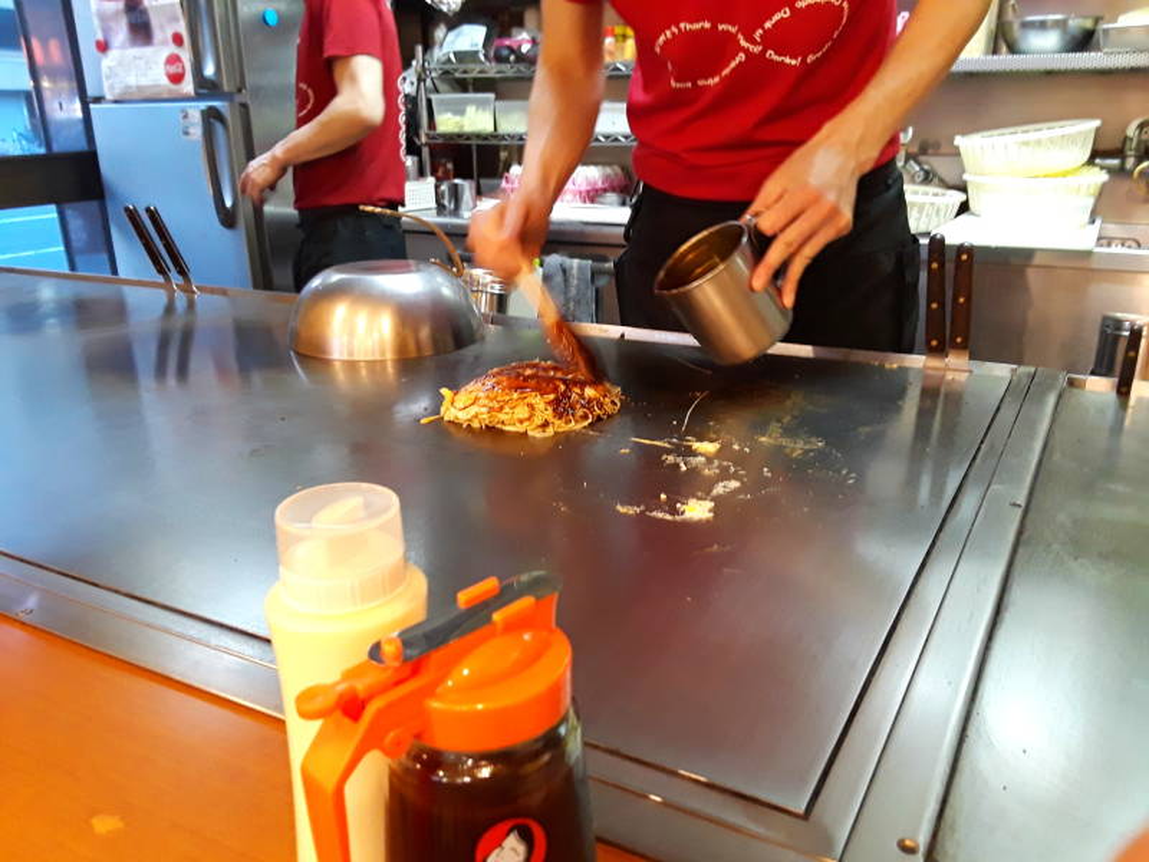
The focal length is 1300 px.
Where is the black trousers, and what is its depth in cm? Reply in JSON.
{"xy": [827, 286], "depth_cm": 155.5}
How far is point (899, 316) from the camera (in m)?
1.561
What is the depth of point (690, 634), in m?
0.951
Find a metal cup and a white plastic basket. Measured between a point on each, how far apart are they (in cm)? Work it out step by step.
Metal cup: pixel (723, 293), depth ≈ 125.7 cm
White plastic basket: pixel (1029, 148), depth ≈ 233.9 cm
Difference in the image plane ≈ 77.2 cm
Depth difference = 233.9 − 125.7 = 108.2 cm
Distance = √(difference in the image plane² + depth difference²) = √(77.2² + 108.2²) = 132.9 cm
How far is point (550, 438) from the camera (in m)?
1.280
